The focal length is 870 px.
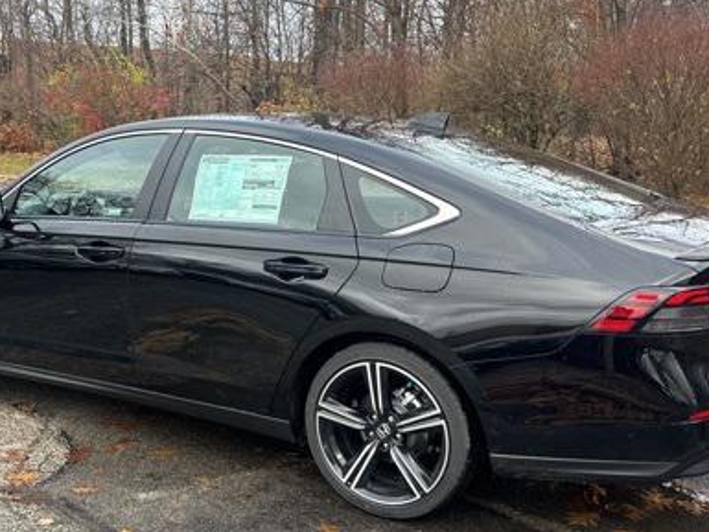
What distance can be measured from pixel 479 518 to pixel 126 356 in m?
1.75

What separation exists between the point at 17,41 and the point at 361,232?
109 ft

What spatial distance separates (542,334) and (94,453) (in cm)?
219

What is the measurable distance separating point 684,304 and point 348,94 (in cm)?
1436

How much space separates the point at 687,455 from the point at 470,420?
75cm

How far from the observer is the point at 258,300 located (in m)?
3.56

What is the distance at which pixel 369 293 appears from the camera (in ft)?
10.8

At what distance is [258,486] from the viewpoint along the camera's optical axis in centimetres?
371

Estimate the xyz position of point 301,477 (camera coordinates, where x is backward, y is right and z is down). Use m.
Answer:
(-3.81, -0.24, 0.95)

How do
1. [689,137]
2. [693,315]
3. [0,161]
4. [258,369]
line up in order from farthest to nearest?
[0,161]
[689,137]
[258,369]
[693,315]

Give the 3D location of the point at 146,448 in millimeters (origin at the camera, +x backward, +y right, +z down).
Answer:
(-4056, -1000, 876)

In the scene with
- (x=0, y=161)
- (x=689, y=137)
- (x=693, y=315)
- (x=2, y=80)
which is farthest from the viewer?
(x=2, y=80)

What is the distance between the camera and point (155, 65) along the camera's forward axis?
1123 inches

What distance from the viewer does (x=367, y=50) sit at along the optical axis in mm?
18741

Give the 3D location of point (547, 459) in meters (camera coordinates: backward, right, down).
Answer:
(-3.14, 0.69, 0.70)

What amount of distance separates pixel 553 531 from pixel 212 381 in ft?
5.04

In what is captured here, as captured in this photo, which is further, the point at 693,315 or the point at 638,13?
the point at 638,13

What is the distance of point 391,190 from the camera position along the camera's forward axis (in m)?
3.46

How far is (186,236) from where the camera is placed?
3.78 metres

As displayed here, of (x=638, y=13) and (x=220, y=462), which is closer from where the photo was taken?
(x=220, y=462)

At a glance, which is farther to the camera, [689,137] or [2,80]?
[2,80]

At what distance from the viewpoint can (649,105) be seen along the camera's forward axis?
1205 centimetres

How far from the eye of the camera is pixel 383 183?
348 centimetres
